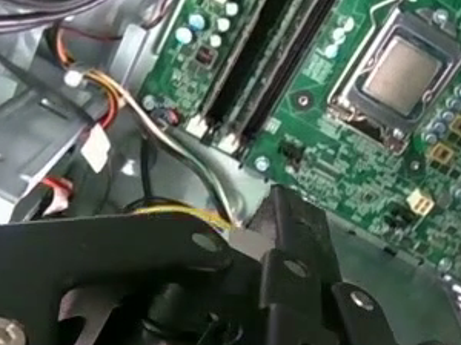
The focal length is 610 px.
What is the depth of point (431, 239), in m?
0.372
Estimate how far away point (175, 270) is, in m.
0.112
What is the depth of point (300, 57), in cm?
32.0
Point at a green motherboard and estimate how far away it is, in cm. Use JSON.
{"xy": [432, 78], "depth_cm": 32.0}
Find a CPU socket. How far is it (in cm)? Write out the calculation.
Location: (407, 59)
Edge pixels: (360, 130), (431, 24)
Apparent size = √((431 - 360)² + (130 - 24)²) = 128 px
Physical size ≈ 6.4 cm
Depth = focal length × physical size / apparent size = 610 × 6.4 / 128 = 30.5 cm
